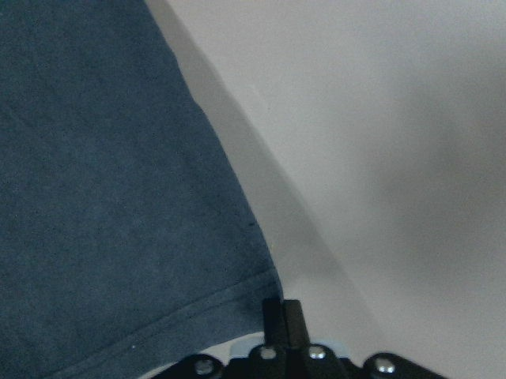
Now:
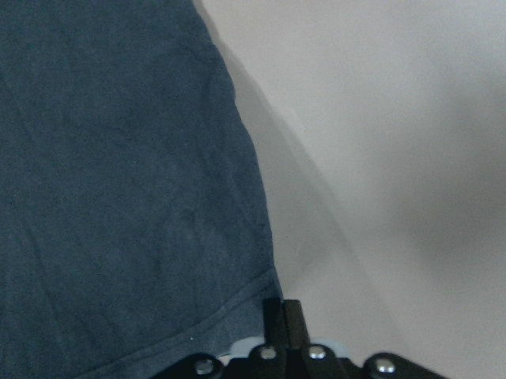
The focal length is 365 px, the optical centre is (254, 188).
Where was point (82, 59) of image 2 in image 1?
out of view
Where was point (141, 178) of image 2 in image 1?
[71, 168]
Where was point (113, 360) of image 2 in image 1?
out of view
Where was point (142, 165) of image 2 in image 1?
[71, 153]
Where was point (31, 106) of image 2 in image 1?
out of view
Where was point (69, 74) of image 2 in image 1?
out of view
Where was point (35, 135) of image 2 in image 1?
out of view
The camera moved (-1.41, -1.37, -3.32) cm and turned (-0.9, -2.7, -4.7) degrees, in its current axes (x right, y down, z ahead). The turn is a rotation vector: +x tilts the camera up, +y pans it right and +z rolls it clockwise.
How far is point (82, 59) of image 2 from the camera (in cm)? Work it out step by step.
Match in image 1: out of view, so can't triangulate
Depth ≈ 23.8 cm
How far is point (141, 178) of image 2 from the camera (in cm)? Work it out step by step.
Match in image 1: (71, 168)
Lens distortion: small
Corrected for the turn = (71, 168) rotated by (0.9, 2.7, 4.7) degrees = (94, 149)
Disparity in x = 94 - 141 = -47 px
Pixels from centre = 94 - 254 = -160 px
Depth = (focal length × move right - pixels from centre × move ahead) / disparity = (365 × (-1.41) - (-160) × (-3.32)) / (-47) = (-514.65 - 531.2) / (-47) = -1045.85 / (-47) = 22.3 cm
